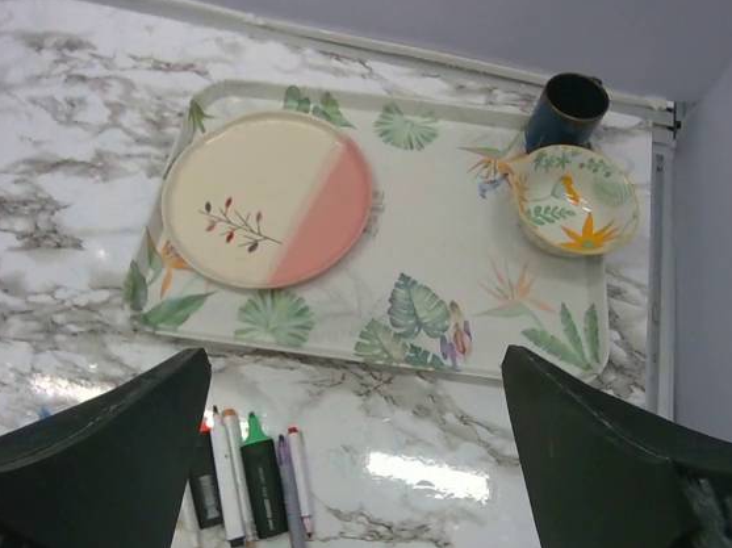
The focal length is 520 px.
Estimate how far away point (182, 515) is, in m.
0.411
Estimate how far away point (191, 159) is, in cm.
53.6
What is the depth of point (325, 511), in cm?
41.7
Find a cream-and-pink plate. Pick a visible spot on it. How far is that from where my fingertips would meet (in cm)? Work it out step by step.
Where the fingertips would meet: at (354, 360), depth: about 14.9 cm
Cream-and-pink plate: at (267, 201), depth: about 51.6 cm
Forward = object depth - fingertip depth = 51.6 - 14.9 = 36.7 cm
Right of the fingertips: about -10.2 cm
Down from the fingertips: about -11.0 cm
Straight-line distance = sqrt(forward^2 + right^2 + down^2) = sqrt(36.7^2 + (-10.2)^2 + (-11.0)^2) = 39.6 cm
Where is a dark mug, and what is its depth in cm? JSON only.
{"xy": [569, 109], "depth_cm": 52.9}
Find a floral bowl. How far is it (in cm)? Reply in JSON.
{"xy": [574, 201], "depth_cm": 52.5}
